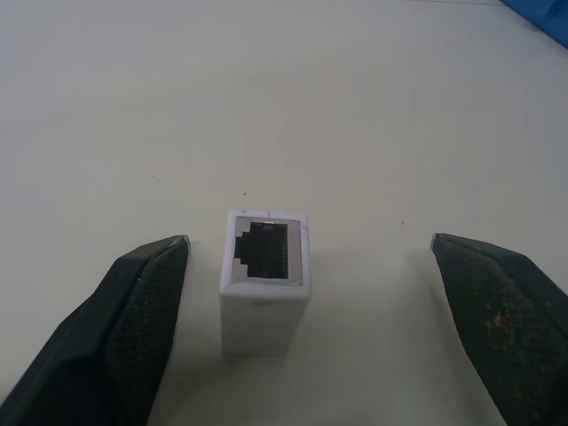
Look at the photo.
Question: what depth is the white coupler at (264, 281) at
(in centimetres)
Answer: It's roughly 7.1 centimetres from the lens.

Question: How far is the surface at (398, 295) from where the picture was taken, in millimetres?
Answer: The surface at (398, 295) sits about 105 millimetres away.

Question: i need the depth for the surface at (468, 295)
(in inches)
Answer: Maybe 3.2 inches.

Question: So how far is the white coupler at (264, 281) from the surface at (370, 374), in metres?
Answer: 0.043 metres

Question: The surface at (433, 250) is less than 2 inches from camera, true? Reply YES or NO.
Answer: NO

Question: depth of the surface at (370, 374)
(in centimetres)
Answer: Looks like 9.0 centimetres.

